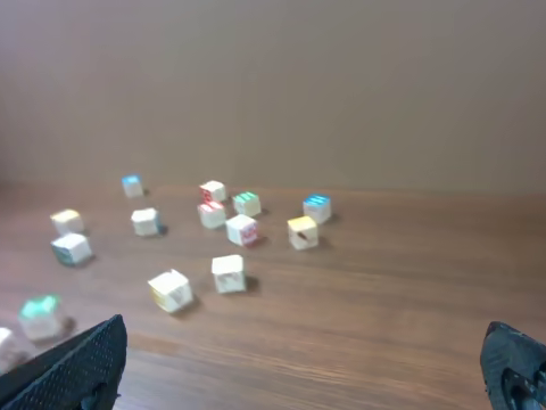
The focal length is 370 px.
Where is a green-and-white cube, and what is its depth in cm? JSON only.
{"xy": [43, 319], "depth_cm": 36.7}
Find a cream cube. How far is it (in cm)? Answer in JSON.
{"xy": [170, 288], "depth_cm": 38.3}
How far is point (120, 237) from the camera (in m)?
0.56
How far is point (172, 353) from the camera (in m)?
0.34
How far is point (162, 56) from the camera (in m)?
0.63
